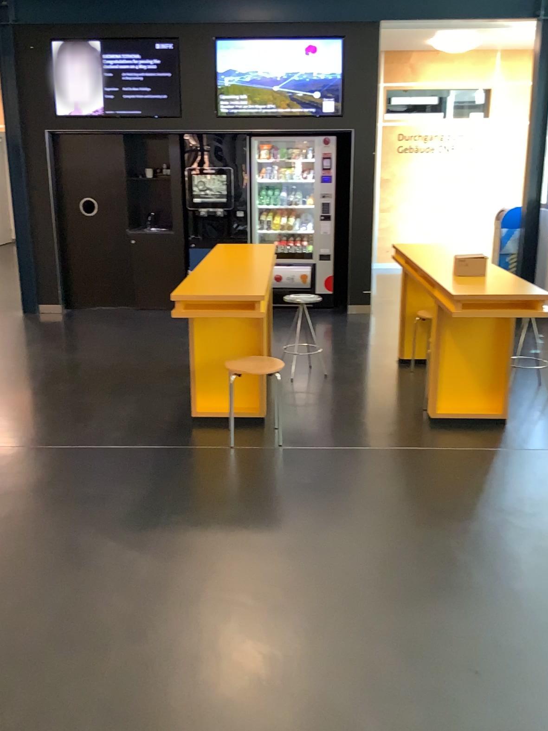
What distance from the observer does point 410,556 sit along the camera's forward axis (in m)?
3.08

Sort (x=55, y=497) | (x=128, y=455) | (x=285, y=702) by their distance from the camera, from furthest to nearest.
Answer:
(x=128, y=455), (x=55, y=497), (x=285, y=702)

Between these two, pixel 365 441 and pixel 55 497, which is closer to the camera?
pixel 55 497

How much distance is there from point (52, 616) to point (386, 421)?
2.54 meters

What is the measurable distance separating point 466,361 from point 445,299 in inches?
25.4

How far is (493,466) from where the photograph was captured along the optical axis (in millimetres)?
3964

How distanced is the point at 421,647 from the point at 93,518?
1.60 meters

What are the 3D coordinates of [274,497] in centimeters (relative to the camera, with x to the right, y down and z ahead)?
(0, 64, 362)

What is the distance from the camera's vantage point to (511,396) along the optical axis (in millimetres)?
4990

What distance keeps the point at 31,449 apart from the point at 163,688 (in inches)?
86.1

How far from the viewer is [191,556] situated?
3072 mm

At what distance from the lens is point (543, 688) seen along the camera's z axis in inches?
90.9

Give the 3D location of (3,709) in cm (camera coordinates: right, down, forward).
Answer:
(-81, 103, 222)

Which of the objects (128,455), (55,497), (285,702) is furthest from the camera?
(128,455)

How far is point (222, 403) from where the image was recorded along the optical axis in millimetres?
4642

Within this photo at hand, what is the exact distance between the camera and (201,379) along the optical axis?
4607mm

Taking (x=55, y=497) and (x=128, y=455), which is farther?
(x=128, y=455)

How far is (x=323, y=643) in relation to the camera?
2522 millimetres

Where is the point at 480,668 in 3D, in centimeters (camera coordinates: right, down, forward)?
(66, 97, 240)

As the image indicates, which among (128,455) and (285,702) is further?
(128,455)

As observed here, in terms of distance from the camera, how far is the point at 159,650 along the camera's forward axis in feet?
8.15

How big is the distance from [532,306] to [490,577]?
166 centimetres

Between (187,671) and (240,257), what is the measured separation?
237 cm
